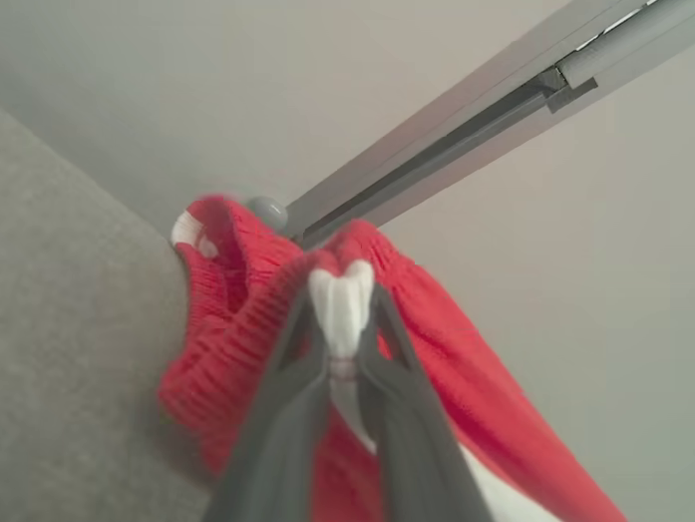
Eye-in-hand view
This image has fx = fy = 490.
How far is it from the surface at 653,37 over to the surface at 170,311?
approx. 13.4 inches
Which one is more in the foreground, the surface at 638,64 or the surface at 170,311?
the surface at 170,311
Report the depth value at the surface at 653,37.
approx. 12.3 inches
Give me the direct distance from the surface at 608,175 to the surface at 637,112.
approx. 2.1 inches
